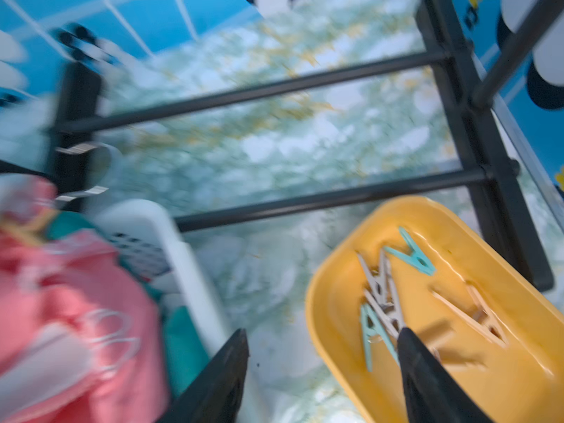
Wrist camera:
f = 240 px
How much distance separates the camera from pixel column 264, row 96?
33.0 centimetres
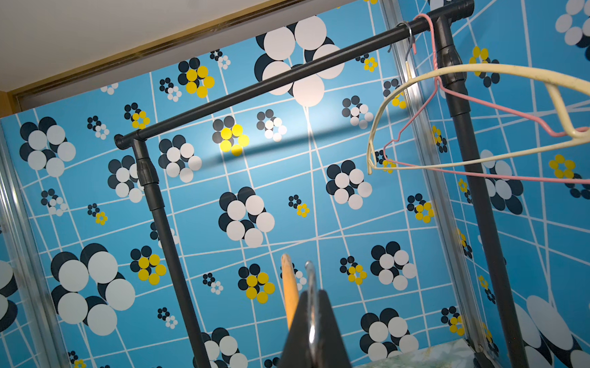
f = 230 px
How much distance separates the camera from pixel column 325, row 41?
63.1 centimetres
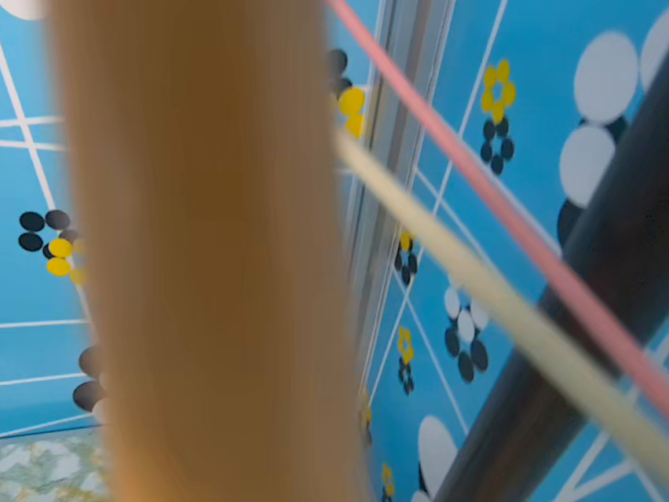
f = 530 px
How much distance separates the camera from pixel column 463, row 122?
38.2 centimetres
